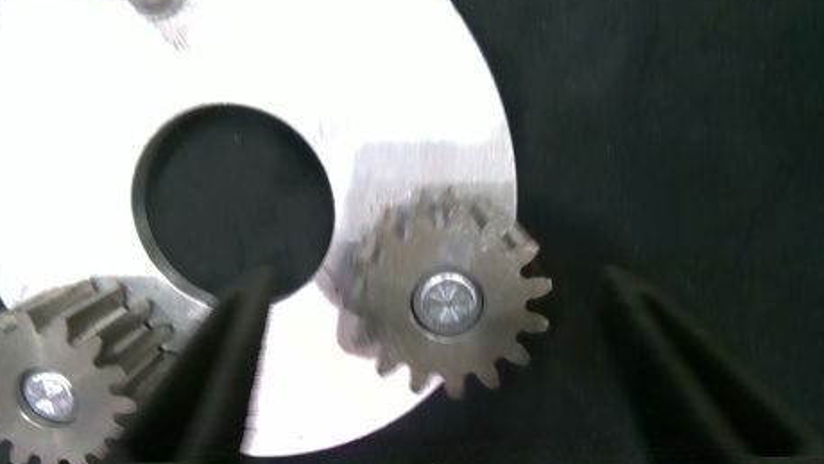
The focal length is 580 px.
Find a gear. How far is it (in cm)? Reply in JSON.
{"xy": [65, 353], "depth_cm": 12.7}
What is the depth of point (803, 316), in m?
0.149
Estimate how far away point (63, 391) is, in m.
0.131
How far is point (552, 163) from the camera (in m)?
0.141
